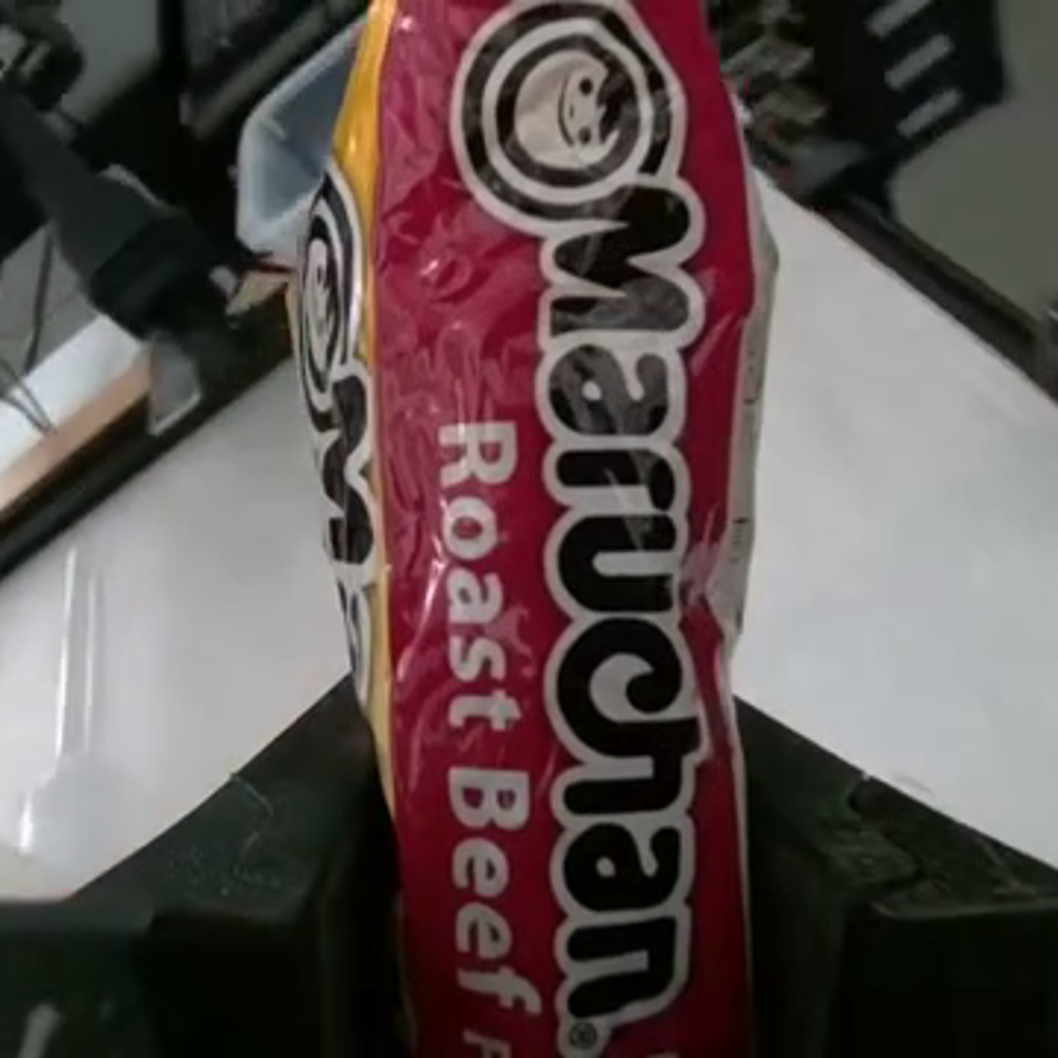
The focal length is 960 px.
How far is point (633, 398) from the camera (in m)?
0.066
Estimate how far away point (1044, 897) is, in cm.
5.5
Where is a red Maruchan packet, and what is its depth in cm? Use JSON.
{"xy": [559, 530], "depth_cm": 6.6}
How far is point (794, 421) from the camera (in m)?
0.435
